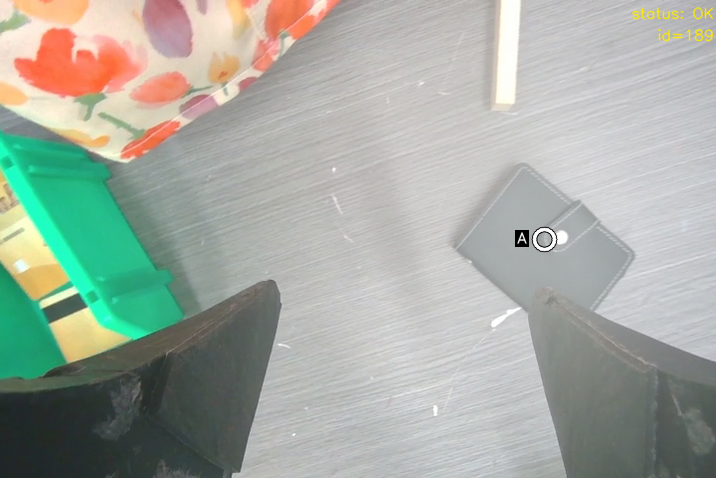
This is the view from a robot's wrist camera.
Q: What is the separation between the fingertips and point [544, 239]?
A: around 17.0 cm
